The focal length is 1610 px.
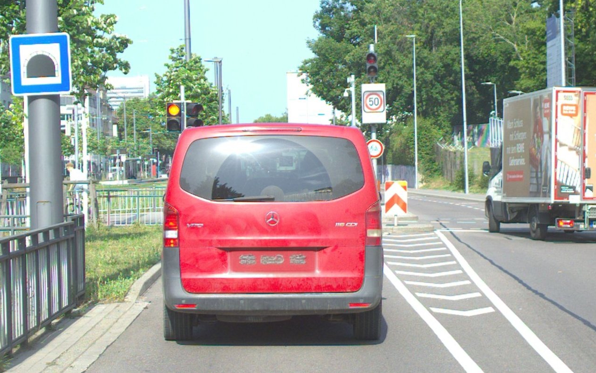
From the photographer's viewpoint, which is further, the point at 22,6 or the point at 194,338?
the point at 22,6

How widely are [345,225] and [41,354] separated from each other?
8.71 feet

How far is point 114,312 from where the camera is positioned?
16518mm

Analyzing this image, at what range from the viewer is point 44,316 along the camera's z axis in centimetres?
1369

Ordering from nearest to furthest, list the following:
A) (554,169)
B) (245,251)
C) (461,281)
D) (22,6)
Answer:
1. (245,251)
2. (461,281)
3. (22,6)
4. (554,169)

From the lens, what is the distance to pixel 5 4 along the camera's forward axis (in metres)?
26.1

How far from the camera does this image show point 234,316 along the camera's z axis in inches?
500

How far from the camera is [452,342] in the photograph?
45.3 feet

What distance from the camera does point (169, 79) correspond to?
55675 millimetres

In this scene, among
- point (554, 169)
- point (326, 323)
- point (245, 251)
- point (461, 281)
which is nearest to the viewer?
point (245, 251)

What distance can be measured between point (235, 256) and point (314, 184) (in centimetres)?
84

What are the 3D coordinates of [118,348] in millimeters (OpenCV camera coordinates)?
(-1477, 1328, 13244)

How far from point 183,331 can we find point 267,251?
1.08 m

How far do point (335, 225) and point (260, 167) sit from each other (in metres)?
0.75

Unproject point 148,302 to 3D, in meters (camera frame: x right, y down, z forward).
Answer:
(-1.66, 1.27, 17.81)

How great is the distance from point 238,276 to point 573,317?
14.7ft

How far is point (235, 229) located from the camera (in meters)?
12.7

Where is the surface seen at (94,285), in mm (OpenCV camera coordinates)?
(-2218, 1077, 17516)

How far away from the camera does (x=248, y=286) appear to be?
12.7 metres

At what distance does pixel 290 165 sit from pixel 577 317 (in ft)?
14.6

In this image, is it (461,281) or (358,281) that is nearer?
(358,281)

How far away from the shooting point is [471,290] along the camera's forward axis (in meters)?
19.4

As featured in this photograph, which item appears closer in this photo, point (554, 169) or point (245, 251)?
point (245, 251)
